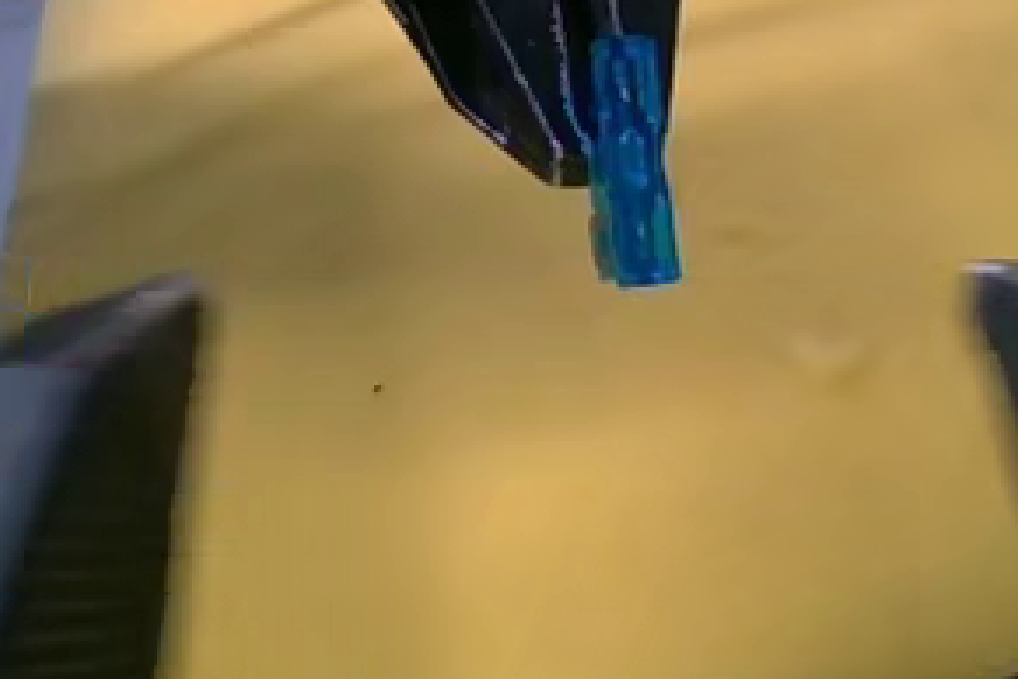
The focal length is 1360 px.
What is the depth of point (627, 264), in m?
0.11
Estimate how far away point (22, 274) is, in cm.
33.6
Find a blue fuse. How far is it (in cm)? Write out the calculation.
Location: (624, 215)
Opposite edges: (615, 35), (640, 286)
Apparent size = sqrt((640 - 615)^2 + (286 - 35)^2) = 252 px
Physical size ≈ 2.0 cm
Distance = focal length * physical size / apparent size = 1360 * 2.0 / 252 = 10.8 cm
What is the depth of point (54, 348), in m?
0.08
